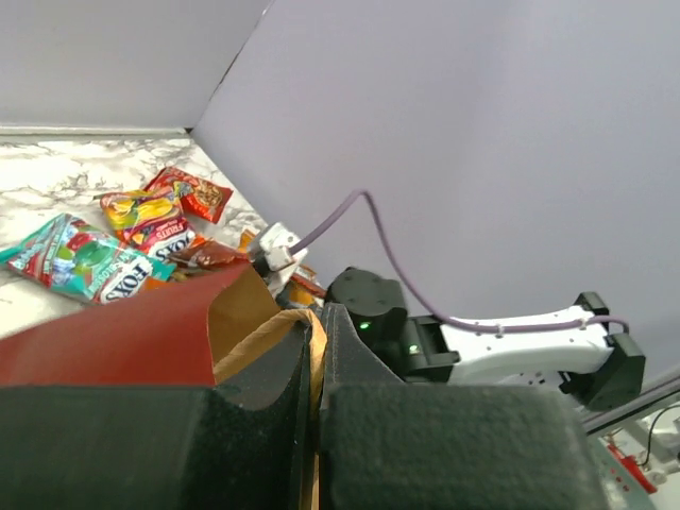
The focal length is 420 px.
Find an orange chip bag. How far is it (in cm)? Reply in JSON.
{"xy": [204, 199], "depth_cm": 74.4}
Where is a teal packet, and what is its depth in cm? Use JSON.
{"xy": [79, 260], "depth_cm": 51.2}
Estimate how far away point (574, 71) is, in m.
0.67
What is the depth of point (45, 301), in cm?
49.4
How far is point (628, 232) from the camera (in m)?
0.69
